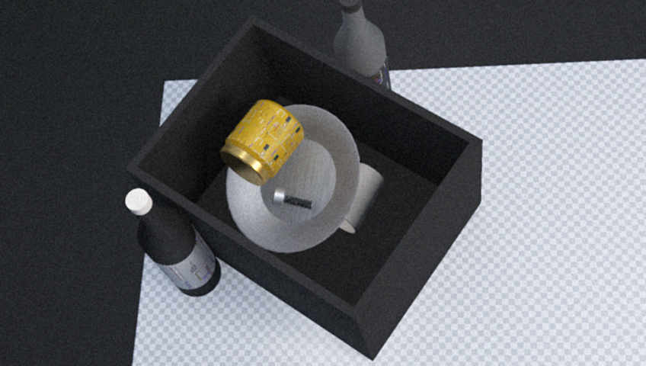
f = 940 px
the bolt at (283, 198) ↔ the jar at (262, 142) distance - 0.09 meters
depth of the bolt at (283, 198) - 1.37 meters
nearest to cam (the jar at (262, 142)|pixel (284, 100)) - the jar at (262, 142)
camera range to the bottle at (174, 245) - 1.29 meters
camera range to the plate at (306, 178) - 1.40 meters
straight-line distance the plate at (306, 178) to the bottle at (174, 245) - 0.23 meters
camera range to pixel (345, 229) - 1.47 meters
